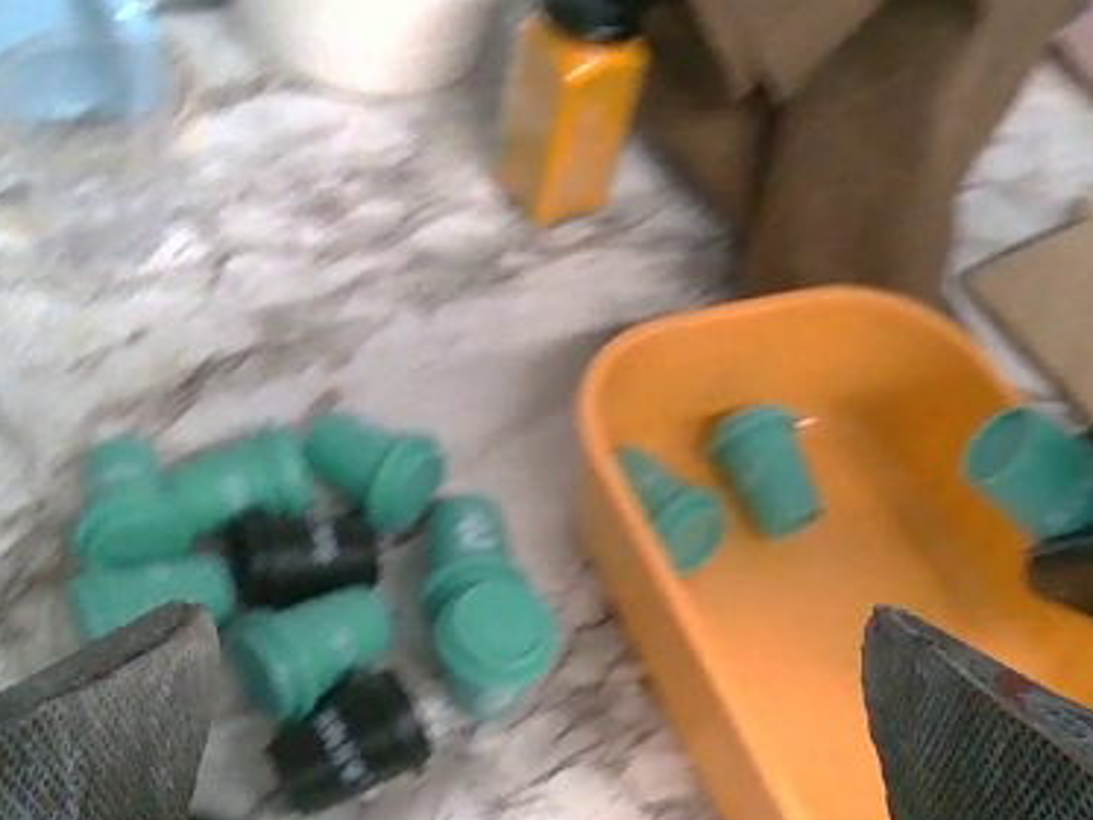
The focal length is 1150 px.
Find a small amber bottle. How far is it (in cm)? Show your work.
Location: (578, 68)
Edge pixels: (509, 78), (633, 111)
Apparent size = sqrt((633 - 509)^2 + (111 - 78)^2) = 128 px
True size ≈ 5.3 cm
Depth = focal length * true size / apparent size = 1150 * 5.3 / 128 = 47.6 cm
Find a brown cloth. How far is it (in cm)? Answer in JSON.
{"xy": [845, 33], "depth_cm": 44.0}
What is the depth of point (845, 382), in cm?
45.1
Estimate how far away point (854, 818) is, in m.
0.368
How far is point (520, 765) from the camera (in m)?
0.362
